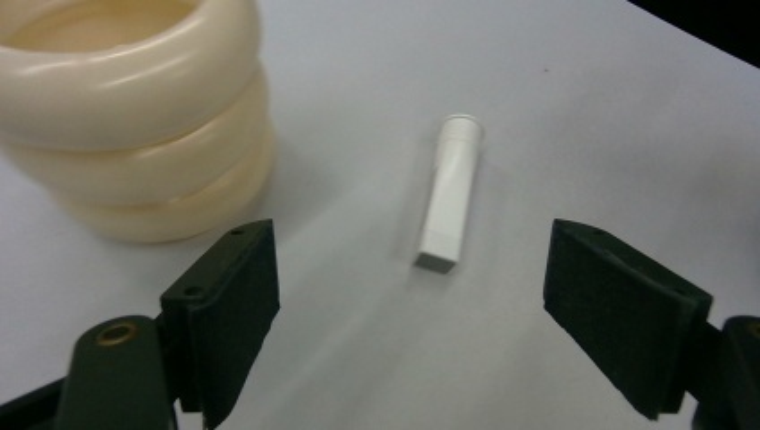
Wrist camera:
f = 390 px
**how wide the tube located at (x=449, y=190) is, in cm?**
I'd put it at 2.2 cm.

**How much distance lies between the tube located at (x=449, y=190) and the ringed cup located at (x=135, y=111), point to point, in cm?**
~14.6 cm

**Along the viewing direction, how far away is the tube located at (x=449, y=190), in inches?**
8.3 in or so.

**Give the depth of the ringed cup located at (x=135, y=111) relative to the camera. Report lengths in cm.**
Approximately 11.7 cm.

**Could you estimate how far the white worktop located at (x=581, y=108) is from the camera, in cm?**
It's roughly 28.7 cm from the lens.

